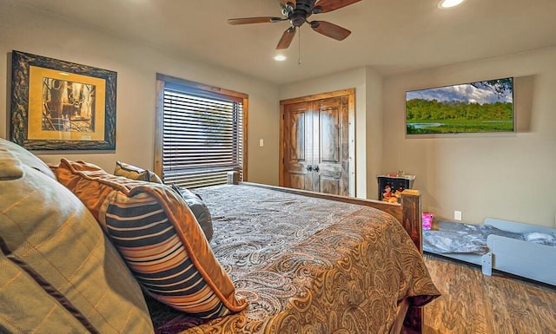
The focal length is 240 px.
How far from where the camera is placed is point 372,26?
2.43 m

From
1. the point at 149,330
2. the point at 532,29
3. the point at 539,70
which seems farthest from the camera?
the point at 539,70

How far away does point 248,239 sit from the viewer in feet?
3.79

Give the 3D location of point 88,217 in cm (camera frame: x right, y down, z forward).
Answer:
(-38, 10, 49)

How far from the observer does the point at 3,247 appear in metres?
0.35

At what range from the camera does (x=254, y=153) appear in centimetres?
421

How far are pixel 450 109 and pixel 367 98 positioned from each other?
1.14 meters

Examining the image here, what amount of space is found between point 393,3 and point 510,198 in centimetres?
289

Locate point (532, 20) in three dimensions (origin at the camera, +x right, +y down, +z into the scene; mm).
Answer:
(2411, -1388, 2316)

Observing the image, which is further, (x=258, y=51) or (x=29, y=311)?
(x=258, y=51)

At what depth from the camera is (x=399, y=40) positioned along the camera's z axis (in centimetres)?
273

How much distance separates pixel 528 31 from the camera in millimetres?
2527

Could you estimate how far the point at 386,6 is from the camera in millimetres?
2098

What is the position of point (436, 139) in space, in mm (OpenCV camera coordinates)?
(2342, -411, 3619)

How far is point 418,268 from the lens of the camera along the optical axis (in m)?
1.44

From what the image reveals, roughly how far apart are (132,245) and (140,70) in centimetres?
292

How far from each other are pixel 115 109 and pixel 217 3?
156cm

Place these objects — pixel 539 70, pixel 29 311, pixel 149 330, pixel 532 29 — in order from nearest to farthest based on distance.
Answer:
pixel 29 311 → pixel 149 330 → pixel 532 29 → pixel 539 70

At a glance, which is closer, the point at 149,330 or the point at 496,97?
the point at 149,330

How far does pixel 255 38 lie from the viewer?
2682 millimetres

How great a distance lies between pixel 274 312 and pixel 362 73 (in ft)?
11.9

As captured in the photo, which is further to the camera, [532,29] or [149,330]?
[532,29]

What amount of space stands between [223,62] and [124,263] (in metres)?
3.33
